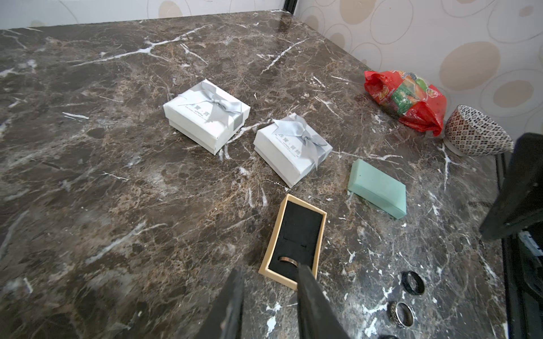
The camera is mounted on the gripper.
side-to-side offset of the box at (x=187, y=117) from fingertips
Report lengths in inches.
left: 3.6
Tell me the along-axis distance from the gripper's tips to the box at (x=187, y=117). Report lengths in inches. Digits only.
6.1
